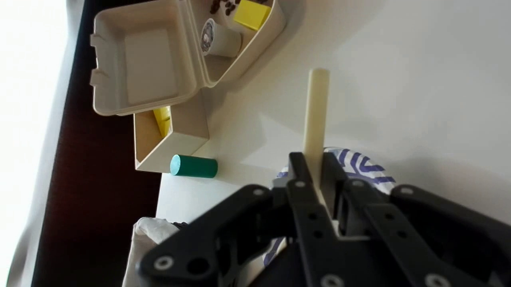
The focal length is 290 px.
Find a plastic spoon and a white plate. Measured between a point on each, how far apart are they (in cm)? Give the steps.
Plastic spoon: at (317, 107), depth ≈ 16.1 cm
White plate: at (365, 166), depth ≈ 22.8 cm
Difference across the image ≈ 6.3 cm
Depth difference = 22.8 - 16.1 = 6.7 cm
Straight-line distance = √(difference across the image² + depth difference²) = √(6.3² + 6.7²) = 9.2 cm
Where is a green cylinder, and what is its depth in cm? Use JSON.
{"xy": [195, 166], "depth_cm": 40.2}
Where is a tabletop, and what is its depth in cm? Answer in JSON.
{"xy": [423, 87], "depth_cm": 24.0}
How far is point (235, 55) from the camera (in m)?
0.43
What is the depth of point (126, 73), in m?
0.46
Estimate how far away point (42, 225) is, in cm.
86.0
